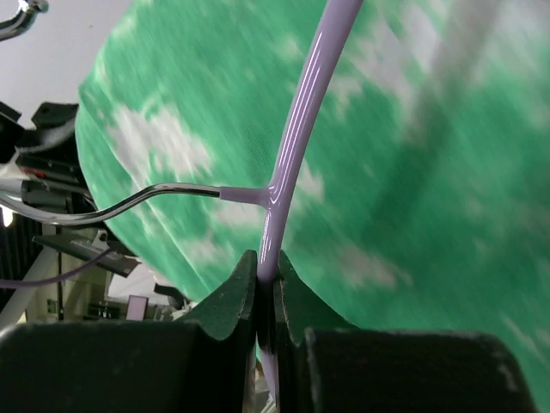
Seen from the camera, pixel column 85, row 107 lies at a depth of 22.2 centimeters.
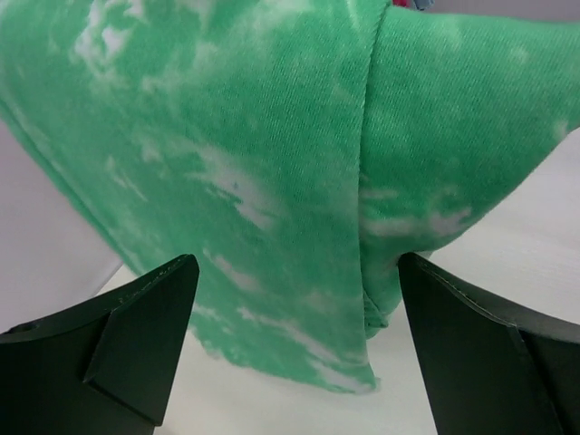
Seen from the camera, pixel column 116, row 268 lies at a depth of 64.4 centimeters.
